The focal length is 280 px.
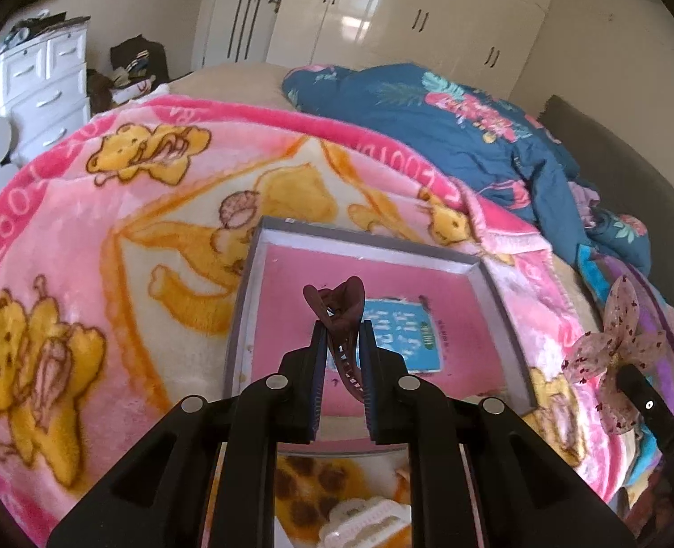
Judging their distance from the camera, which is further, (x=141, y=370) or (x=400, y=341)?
(x=400, y=341)

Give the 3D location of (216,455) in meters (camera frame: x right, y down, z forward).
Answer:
(-0.035, 0.053, 0.062)

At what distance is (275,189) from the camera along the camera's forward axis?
37.8 cm

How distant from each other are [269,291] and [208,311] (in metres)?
0.065

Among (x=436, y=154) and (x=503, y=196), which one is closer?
(x=436, y=154)

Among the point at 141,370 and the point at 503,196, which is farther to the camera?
the point at 503,196

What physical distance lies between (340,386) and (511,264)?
406mm

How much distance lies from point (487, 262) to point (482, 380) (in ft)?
0.680

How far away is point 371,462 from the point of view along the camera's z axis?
186 millimetres

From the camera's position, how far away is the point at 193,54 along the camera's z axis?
6.728 feet

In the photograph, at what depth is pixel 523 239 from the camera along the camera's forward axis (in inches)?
18.13

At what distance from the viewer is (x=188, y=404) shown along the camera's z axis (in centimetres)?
6.5

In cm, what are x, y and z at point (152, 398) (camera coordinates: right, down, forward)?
(-14.8, 10.1, 16.7)

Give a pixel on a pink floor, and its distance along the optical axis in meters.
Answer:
(282, 299), 0.268 meters

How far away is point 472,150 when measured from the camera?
0.472 metres

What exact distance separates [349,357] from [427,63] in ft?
8.946

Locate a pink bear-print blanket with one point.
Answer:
[96, 247]

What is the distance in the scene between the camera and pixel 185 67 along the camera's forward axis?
2058 millimetres

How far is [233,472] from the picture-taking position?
4.5cm
